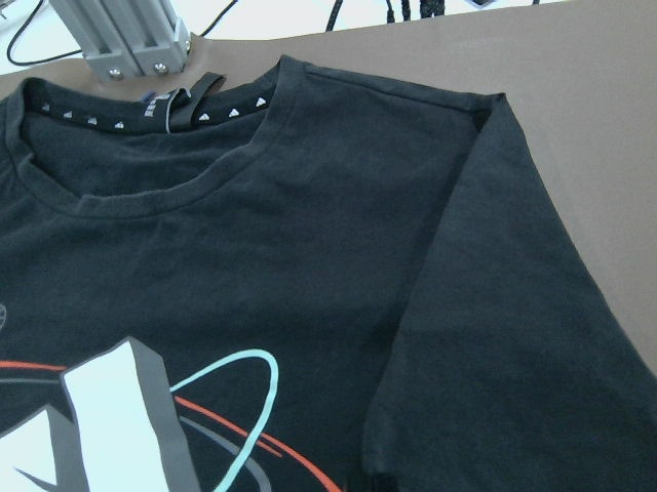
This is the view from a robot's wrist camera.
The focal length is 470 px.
Report the depth value at the surface at (x=378, y=426). Give it in centimetres. Leave out the unit.
Answer: 20.8
From the camera, how far is the surface at (x=368, y=337), in centimetres? Leave out the unit.
Answer: 23.0
Distance of the surface at (x=570, y=244) from the lens, in centimetres? Leave out the unit.
Answer: 24.3
Say which is more distant from the camera: the surface at (x=58, y=175) or the surface at (x=395, y=363).
Answer: surface at (x=58, y=175)
